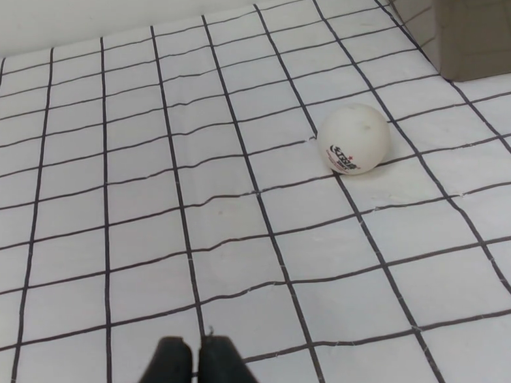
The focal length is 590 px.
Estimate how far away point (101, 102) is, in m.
0.461
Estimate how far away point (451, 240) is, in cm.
29.5
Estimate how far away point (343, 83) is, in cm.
41.6
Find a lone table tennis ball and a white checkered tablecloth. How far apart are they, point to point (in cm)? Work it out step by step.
Lone table tennis ball: at (354, 139), depth: about 32.0 cm
White checkered tablecloth: at (22, 252), depth: about 34.8 cm
Offset across the image: about 19.8 cm
Depth offset = 34.8 - 32.0 = 2.8 cm
Distance = sqrt(offset across the image^2 + depth offset^2) = sqrt(19.8^2 + 2.8^2) = 20.0 cm
